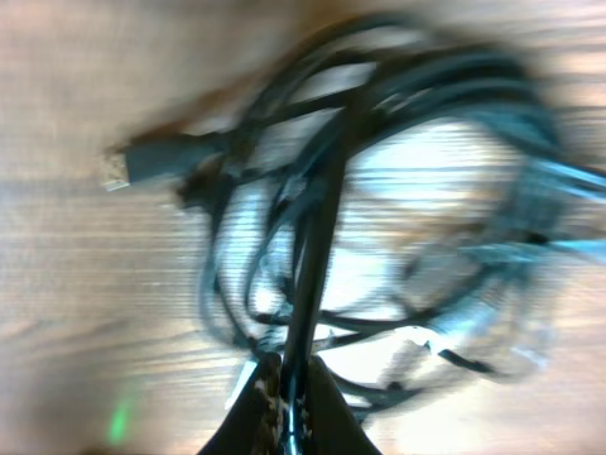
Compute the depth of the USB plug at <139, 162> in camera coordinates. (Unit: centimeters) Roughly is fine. The USB plug at <139, 162> sits about 15 centimeters away.
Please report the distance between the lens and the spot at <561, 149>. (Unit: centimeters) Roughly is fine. About 14 centimeters.
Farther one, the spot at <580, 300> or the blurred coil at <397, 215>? The spot at <580, 300>, I'd say.
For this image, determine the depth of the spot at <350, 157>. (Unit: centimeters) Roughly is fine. Maybe 15 centimeters.
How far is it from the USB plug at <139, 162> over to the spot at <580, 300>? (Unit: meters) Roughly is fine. Straight line: 0.20 meters.
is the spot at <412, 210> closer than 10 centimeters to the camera Nope
